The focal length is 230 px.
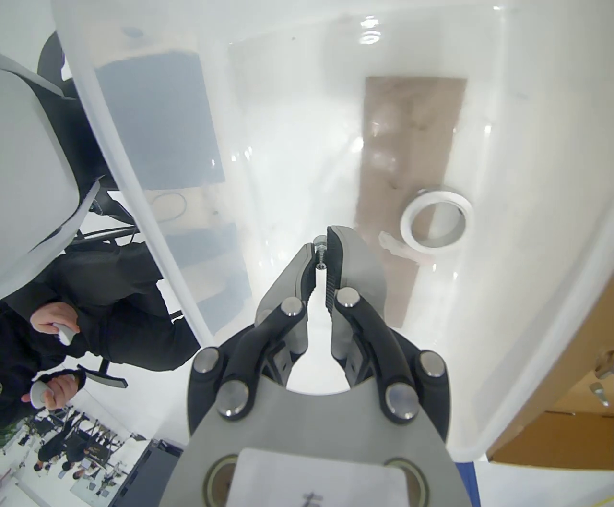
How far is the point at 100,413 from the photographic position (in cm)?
374.7

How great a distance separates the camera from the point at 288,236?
211 millimetres

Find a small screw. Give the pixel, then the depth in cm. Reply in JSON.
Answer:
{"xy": [321, 249], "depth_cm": 12.5}

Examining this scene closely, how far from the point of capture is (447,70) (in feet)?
0.422

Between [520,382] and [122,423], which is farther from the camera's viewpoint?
[122,423]

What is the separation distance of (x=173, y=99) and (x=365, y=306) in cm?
15.1

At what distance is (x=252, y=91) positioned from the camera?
0.513ft

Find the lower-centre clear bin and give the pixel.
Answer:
[135, 191]

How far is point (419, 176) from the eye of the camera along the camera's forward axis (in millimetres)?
162

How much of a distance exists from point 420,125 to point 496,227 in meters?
0.096

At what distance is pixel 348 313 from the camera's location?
8.5 cm

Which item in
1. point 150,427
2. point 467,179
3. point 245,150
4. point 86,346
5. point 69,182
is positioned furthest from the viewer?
point 150,427

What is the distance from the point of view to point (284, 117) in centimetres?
16.1

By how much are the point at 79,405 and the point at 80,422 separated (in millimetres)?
586

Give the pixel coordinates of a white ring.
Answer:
(437, 222)

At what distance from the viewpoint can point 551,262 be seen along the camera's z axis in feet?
0.568

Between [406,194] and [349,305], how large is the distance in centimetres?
11.6

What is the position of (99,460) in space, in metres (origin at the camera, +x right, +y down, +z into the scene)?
(-4.207, 4.228, 3.797)

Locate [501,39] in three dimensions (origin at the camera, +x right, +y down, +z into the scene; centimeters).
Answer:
(10.2, -11.2, 11.6)
